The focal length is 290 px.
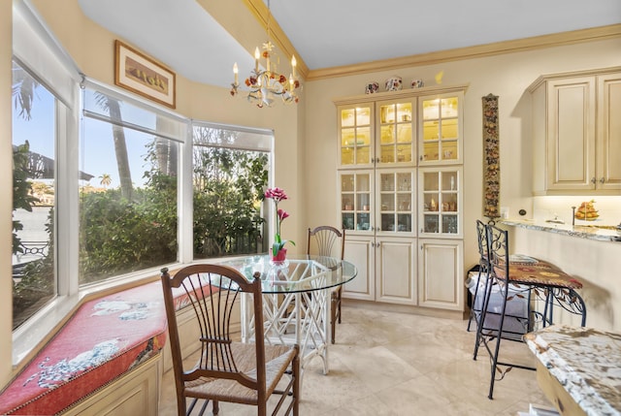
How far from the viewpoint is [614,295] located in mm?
1745

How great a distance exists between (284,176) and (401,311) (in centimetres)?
209

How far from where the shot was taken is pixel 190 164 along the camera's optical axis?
2.97m

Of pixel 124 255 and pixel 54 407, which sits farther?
pixel 124 255

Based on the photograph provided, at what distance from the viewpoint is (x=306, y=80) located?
384 centimetres

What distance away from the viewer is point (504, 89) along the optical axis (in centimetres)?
315

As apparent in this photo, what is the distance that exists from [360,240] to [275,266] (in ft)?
4.91

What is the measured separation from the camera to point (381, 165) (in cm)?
337

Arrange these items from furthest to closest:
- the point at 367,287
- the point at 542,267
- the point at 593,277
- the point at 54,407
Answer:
the point at 367,287
the point at 542,267
the point at 593,277
the point at 54,407

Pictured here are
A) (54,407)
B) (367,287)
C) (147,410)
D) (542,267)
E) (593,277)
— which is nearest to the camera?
(54,407)

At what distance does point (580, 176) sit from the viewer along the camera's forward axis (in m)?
2.72

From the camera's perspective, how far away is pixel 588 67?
2.93m

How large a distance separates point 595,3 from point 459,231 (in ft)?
7.57

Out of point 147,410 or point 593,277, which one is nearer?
point 147,410

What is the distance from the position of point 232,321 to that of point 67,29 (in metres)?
2.54

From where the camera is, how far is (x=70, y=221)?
1930 mm

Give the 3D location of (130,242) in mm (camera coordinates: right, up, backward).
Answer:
(-1553, -301, -2484)

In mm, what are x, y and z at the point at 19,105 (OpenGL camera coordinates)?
(-1496, 530, -1482)

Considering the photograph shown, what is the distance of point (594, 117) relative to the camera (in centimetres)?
269

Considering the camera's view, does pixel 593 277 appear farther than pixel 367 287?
No

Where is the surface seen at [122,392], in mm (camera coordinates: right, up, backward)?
(-916, -900, -1405)

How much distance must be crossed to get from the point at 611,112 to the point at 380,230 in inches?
93.5

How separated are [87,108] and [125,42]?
0.65 metres
